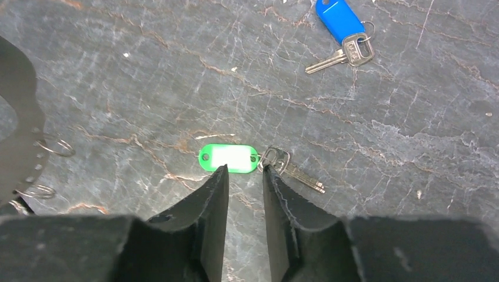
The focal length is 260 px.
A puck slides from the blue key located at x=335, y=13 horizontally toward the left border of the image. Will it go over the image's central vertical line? Yes.
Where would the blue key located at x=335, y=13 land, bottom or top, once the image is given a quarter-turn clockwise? Bottom.
